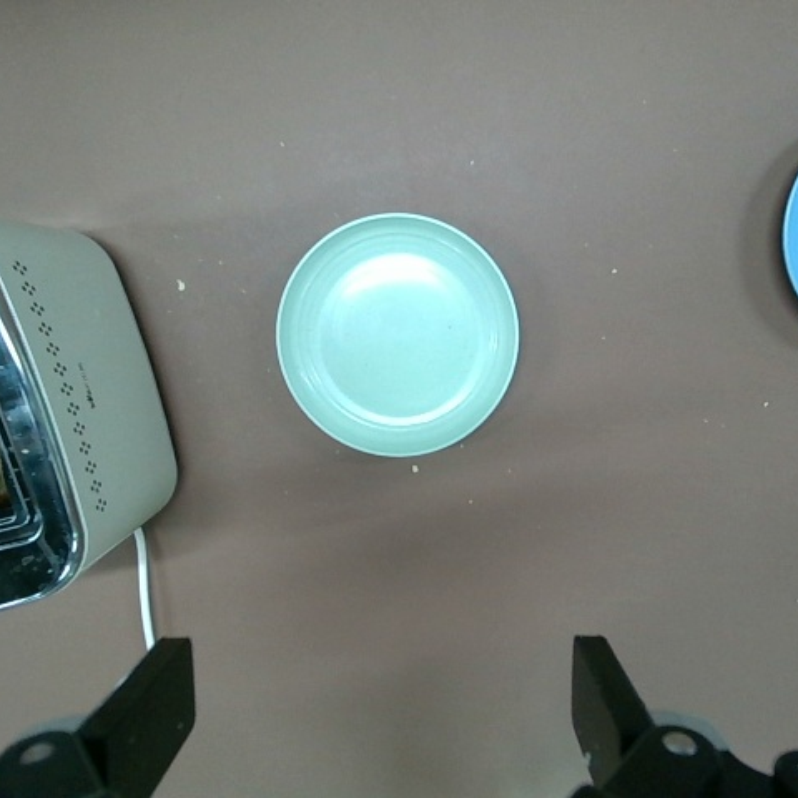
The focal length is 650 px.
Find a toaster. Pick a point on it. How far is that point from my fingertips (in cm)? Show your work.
Where the fingertips would meet: pixel (385, 649), depth ≈ 16.4 cm
Toaster: pixel (27, 300), depth ≈ 39.3 cm
Forward = object depth − fingertip depth = 39.3 − 16.4 = 22.9 cm
Right of the fingertips ≈ -23.5 cm
Down from the fingertips ≈ -12.8 cm
Straight-line distance = √(forward² + right² + down²) = √(22.9² + (-23.5)² + (-12.8)²) = 35.2 cm
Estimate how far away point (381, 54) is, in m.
0.510
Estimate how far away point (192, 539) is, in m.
0.580
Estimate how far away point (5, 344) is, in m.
0.373
